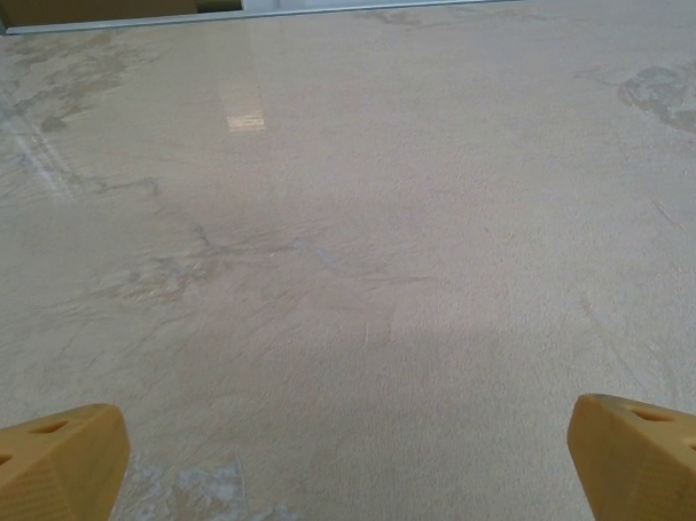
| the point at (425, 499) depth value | 0.14 meters |
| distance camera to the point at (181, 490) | 0.15 meters |
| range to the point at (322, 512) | 0.14 meters |
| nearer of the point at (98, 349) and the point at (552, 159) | The point at (98, 349) |
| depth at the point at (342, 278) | 0.20 meters |
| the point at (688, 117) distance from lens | 0.26 meters |
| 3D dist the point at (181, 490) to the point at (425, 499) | 0.08 meters |
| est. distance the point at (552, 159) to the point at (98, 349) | 0.24 meters |
